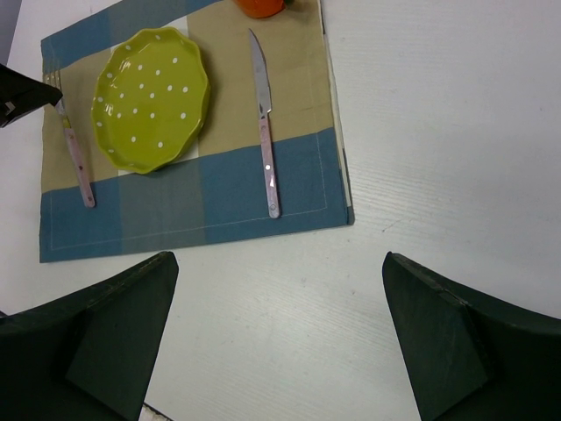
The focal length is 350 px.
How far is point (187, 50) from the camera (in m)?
0.441
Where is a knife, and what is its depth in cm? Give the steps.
Location: (266, 132)
Edges: (257, 38), (275, 218)
Size in pixels = √((275 − 257)² + (218 − 38)²) = 181 px
Real size ≈ 21.7 cm
Depth = focal length × real size / size in pixels = 350 × 21.7 / 181 = 42.0 cm
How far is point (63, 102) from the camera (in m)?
0.532
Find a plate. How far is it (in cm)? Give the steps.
Location: (151, 96)
Edges: (140, 174), (161, 28)
Size in pixels = √((161 − 140)² + (174 − 28)²) = 148 px
Real size ≈ 19.3 cm
Depth = focal length × real size / size in pixels = 350 × 19.3 / 148 = 45.6 cm
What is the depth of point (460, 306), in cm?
8.4
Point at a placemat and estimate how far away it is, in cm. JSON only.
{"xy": [202, 202], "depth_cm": 42.3}
